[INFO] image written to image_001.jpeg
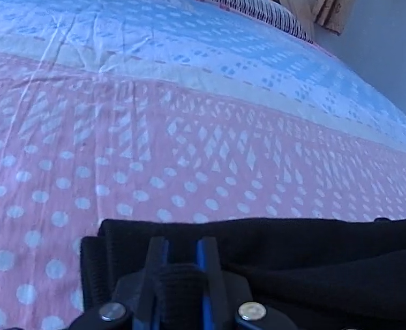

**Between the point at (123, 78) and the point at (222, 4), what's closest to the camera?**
the point at (123, 78)

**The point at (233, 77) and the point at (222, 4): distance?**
1.083m

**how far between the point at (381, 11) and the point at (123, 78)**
2.376m

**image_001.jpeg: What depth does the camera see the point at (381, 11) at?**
1.948m

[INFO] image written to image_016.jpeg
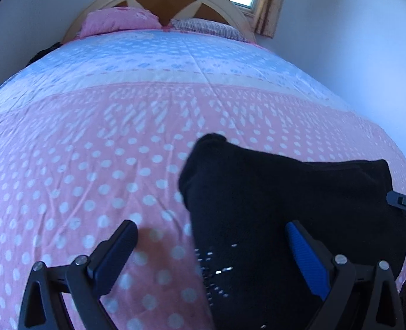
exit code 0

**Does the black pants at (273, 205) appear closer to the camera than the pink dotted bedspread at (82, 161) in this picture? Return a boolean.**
true

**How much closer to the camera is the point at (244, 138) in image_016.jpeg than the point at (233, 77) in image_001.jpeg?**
0.249m

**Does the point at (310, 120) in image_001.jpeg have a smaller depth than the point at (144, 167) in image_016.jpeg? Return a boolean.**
false

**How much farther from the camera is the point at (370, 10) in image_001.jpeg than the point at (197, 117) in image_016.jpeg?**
1.710m

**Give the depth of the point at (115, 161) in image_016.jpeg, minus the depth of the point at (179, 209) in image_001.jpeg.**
-0.048m

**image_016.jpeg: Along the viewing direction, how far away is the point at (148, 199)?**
0.133m

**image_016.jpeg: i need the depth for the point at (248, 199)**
0.102m

